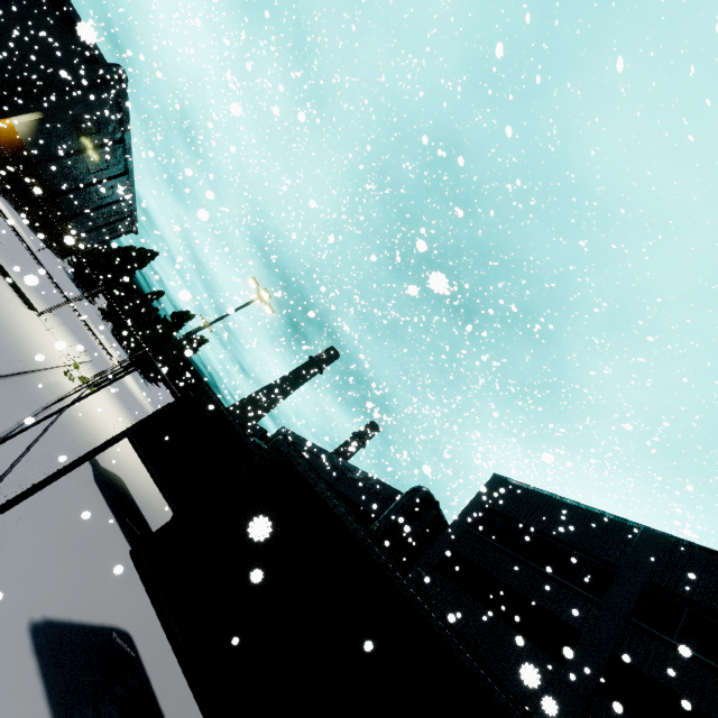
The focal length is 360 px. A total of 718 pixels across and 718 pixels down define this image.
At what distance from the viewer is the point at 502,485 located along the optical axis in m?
21.8

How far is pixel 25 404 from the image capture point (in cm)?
922

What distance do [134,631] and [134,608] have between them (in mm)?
692

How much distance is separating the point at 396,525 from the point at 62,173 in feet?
195

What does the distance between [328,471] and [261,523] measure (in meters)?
31.8

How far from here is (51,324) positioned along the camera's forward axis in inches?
718

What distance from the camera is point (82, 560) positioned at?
7.11 meters

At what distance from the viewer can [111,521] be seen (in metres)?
6.85

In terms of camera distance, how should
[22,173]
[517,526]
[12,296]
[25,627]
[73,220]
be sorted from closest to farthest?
[25,627]
[12,296]
[517,526]
[22,173]
[73,220]

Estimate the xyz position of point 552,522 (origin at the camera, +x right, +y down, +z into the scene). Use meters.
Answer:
(9.90, 8.35, 18.36)

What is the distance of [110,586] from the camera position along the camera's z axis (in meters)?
7.44

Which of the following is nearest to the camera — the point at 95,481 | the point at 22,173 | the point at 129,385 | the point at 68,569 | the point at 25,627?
the point at 25,627

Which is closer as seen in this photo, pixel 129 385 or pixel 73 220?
pixel 129 385

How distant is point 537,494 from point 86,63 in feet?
185

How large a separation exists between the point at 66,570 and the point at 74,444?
17.6ft

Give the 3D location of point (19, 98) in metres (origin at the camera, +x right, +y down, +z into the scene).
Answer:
(-32.52, -25.00, 34.41)

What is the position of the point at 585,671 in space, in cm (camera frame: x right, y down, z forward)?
(761, 1052, 1209)

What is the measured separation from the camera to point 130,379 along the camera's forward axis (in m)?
41.1

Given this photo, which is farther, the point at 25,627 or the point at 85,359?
the point at 85,359

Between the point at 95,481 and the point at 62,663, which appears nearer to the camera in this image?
the point at 62,663

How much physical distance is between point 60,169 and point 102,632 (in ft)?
197

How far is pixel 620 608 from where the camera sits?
13.8 meters

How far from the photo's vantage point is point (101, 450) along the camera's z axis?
2.61 m
